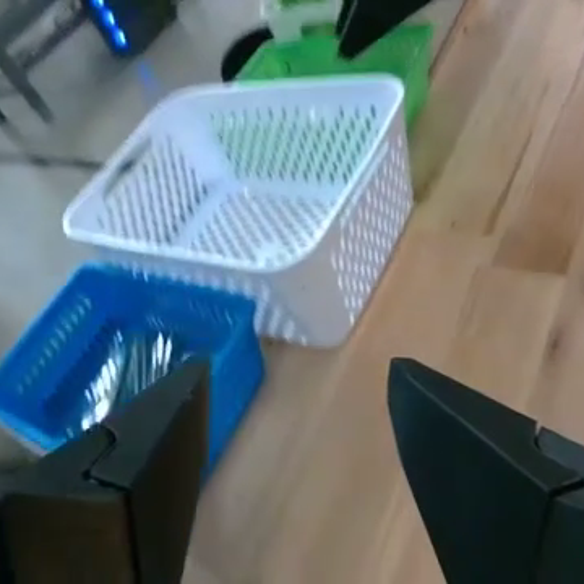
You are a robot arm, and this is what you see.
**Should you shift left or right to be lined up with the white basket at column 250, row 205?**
Left, that's it.

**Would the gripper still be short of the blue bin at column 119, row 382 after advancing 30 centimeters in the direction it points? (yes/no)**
No.

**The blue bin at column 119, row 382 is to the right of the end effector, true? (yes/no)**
No.

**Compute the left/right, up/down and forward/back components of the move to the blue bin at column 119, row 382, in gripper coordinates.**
Move 9.7 centimeters left, 11.5 centimeters down and 20.7 centimeters forward.

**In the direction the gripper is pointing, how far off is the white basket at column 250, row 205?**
About 31.9 centimeters.

